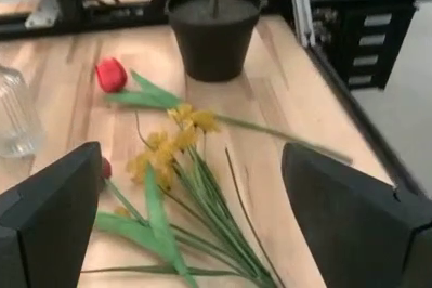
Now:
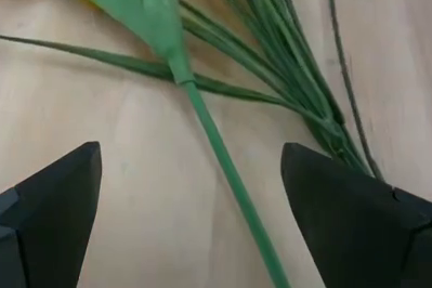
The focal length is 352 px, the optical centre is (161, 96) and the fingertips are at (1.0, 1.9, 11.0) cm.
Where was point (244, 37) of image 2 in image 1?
[210, 238]
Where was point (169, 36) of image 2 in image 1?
[171, 250]
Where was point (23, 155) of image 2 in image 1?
out of view
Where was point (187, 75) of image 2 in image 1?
[185, 270]
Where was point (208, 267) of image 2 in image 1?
out of view
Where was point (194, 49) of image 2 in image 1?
[185, 250]
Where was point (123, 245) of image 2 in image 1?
out of view
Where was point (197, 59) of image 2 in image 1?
[188, 255]
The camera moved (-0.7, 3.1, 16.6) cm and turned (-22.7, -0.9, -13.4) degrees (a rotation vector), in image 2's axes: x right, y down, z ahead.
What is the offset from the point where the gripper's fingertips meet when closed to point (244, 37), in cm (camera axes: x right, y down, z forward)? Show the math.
Same point in image 1: (210, 238)
Lens distortion: small
Corrected for the turn = (210, 238) rotated by (22.7, 0.9, 13.4) degrees = (196, 100)
Shift in y = 100 - 37 = 63 px
Pixels from centre = 100 - 96 = 4 px
Depth = (focal length * move down - pixels from centre * move ahead) / shift = (352 * 3.1 - 4 * 16.6) / 63 = (1091.2 - 66.4) / 63 = 1024.8 / 63 = 16.3 cm
Right of the camera = (x - centre x) * depth / focal length = (244 - 161) * 16.3 / 352 = 3.8 cm
Down from the camera = (y - centre y) * depth / focal length = (37 - 96) * 16.3 / 352 = -2.7 cm
Offset = (right, down, depth) - fingertips = (3.8, -2.7, 16.3) - (1.0, 1.9, 11.0) = (2.8, -4.6, 5.3) cm
Between the fingers? no
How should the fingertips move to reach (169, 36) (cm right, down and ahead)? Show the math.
Same point in image 1: (171, 250)
Lens distortion: small
Corrected for the turn = (171, 250) rotated by (22.7, 0.9, 13.4) degrees = (158, 102)
Shift in y = 102 - 36 = 66 px
Pixels from centre = 102 - 96 = 6 px
Depth = (focal length * move down - pixels from centre * move ahead) / shift = (352 * 3.1 - 6 * 16.6) / 66 = (1091.2 - 99.6) / 66 = 991.6 / 66 = 15.0 cm
Right of the camera = (x - centre x) * depth / focal length = (169 - 161) * 15.0 / 352 = 0.3 cm
Down from the camera = (y - centre y) * depth / focal length = (36 - 96) * 15.0 / 352 = -2.6 cm
Offset = (right, down, depth) - fingertips = (0.3, -2.6, 15.0) - (1.0, 1.9, 11.0) = (-0.7, -4.5, 4.0) cm
Between the fingers? no
